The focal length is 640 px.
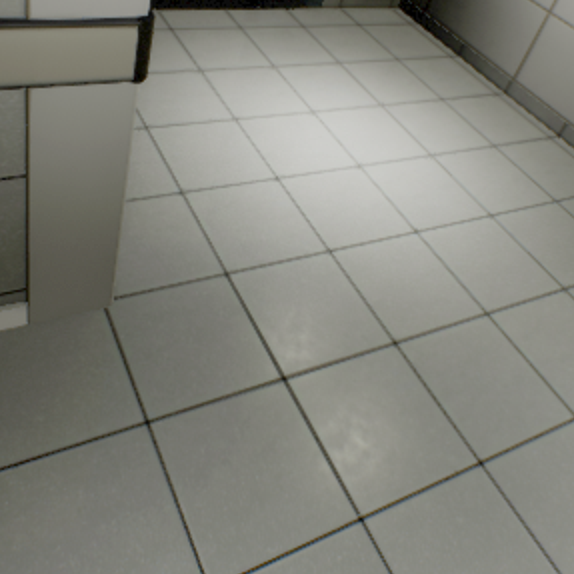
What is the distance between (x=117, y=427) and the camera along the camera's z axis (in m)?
2.07

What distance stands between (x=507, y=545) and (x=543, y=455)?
391 millimetres

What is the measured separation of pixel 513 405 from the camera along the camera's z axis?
254cm

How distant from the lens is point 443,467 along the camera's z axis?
7.51 ft

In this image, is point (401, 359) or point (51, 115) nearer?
point (51, 115)

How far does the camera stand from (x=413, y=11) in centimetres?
483

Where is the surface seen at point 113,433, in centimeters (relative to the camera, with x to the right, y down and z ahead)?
(-54, 43, 205)

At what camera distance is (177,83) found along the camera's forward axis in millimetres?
3429

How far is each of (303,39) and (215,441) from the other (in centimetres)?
300

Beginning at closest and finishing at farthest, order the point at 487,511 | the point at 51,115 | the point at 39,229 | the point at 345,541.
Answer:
the point at 51,115 < the point at 39,229 < the point at 345,541 < the point at 487,511

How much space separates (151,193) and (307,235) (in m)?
0.72

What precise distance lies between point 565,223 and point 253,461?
87.4 inches

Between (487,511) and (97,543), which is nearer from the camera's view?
(97,543)

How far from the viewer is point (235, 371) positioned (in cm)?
231

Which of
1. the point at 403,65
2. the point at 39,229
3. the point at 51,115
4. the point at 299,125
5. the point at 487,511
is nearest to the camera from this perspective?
the point at 51,115

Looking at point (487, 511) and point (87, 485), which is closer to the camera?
point (87, 485)

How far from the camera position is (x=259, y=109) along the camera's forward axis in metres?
3.45

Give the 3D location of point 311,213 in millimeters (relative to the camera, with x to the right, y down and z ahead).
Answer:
(105, -362, 2972)

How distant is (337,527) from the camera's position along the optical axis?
6.76 ft

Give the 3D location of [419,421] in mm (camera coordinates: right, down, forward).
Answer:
(450, 437, 2381)

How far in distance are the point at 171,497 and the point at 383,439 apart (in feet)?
2.41

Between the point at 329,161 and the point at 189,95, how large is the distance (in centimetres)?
86

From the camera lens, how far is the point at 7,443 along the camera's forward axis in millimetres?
1948
